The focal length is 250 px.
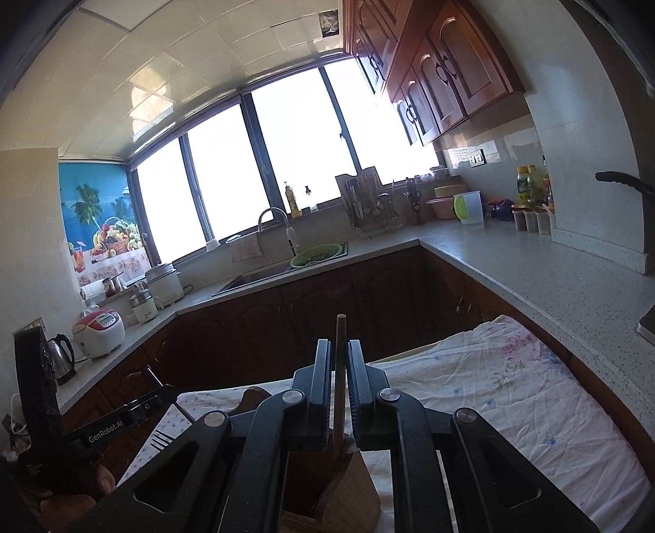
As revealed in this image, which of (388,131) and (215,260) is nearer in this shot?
(388,131)

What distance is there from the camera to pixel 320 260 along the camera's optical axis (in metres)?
1.319

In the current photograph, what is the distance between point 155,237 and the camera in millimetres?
1938

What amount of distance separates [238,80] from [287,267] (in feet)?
5.223

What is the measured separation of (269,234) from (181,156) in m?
1.184

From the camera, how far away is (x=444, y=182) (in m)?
1.526

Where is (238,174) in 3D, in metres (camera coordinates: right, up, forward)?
(-0.747, 0.851, 1.782)

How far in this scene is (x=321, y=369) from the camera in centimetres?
9.8

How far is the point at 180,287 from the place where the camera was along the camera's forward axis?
1673 mm

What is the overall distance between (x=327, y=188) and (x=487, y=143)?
3.744 ft

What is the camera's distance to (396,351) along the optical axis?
1302mm

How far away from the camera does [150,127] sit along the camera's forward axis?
1.472 m

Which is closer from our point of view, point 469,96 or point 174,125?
point 469,96

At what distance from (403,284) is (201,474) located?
1.198m

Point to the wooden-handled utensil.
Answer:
(340, 369)

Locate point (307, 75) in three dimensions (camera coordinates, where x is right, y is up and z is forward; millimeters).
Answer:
(-204, 1644, 1508)

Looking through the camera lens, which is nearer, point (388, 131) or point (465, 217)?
point (465, 217)

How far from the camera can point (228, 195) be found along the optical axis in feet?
6.025
